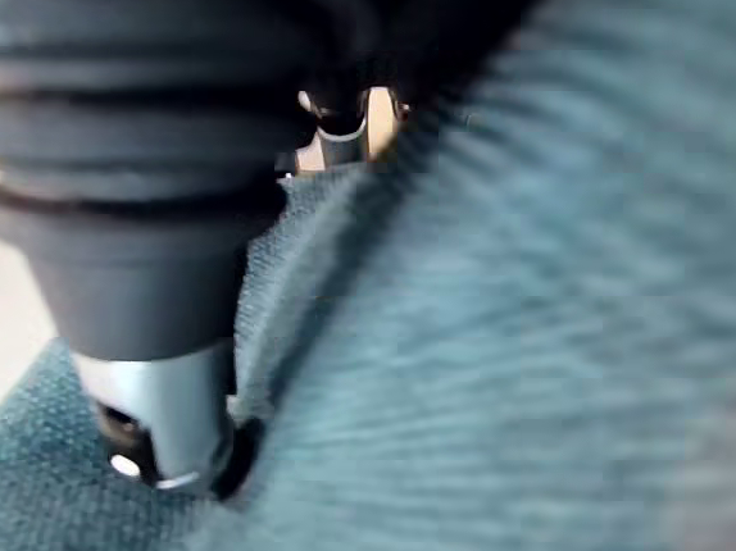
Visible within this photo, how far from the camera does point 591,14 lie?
119mm

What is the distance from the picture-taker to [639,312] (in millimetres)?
71

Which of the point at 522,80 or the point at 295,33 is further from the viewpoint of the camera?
the point at 522,80

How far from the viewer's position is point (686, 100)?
0.315 feet

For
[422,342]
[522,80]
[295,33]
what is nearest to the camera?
[295,33]

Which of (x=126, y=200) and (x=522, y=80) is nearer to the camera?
(x=126, y=200)

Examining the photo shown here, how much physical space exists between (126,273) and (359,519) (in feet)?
0.276

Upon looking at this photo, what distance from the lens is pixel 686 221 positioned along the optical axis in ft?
0.292

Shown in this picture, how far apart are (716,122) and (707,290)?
39mm

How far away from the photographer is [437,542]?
0.339 ft

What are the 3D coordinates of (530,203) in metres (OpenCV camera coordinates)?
(0.046, -0.021, 0.115)

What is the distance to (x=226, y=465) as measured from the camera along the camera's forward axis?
3.91 inches

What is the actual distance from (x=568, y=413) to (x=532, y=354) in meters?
0.023

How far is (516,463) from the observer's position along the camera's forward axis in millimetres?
98

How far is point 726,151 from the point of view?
88mm

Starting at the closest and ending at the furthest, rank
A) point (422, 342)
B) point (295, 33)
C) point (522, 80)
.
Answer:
point (295, 33) < point (422, 342) < point (522, 80)

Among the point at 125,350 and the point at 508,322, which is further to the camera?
the point at 508,322

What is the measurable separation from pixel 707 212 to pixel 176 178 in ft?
0.350

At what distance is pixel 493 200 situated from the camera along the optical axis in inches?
4.85

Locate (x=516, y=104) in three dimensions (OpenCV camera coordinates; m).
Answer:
(0.047, -0.055, 0.129)

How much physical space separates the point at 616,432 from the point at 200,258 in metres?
0.074

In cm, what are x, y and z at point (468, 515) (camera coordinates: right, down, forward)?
(3.3, 7.9, 12.6)

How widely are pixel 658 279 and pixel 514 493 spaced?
57 millimetres
